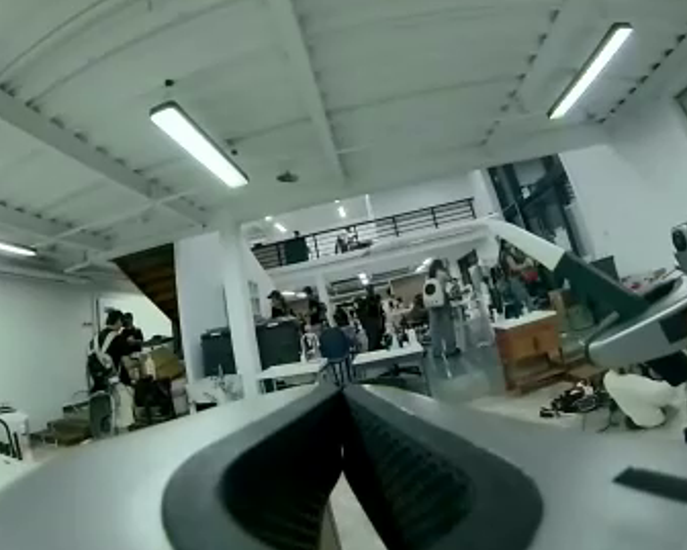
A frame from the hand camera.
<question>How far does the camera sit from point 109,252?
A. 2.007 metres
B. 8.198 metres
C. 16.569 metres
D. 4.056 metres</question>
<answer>D</answer>
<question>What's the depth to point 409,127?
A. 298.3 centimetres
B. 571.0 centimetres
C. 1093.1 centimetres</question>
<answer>A</answer>
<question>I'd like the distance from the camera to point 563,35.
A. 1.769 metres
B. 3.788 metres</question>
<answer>A</answer>
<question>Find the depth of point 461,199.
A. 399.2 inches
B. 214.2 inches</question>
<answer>B</answer>
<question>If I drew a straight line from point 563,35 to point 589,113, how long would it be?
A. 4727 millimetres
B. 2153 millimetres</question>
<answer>B</answer>
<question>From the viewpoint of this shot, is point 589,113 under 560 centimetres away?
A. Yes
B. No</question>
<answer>A</answer>
